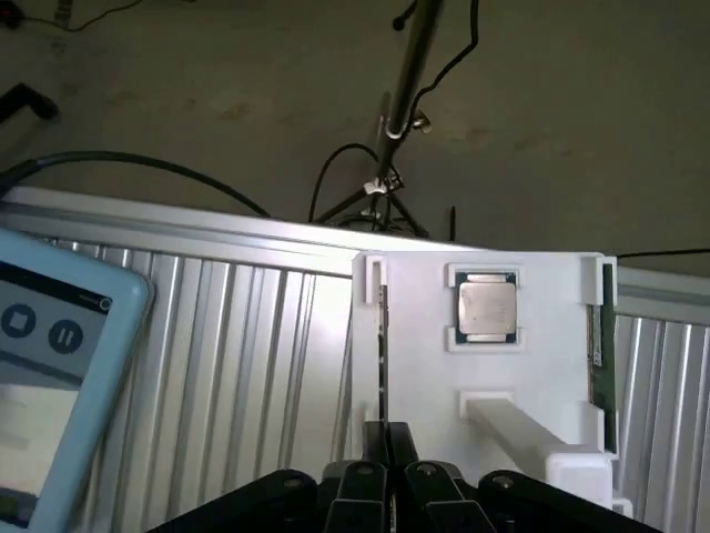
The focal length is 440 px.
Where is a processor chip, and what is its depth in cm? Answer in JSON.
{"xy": [486, 313], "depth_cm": 31.9}
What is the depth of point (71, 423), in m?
0.297
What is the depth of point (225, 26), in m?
1.247
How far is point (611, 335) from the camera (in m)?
0.312
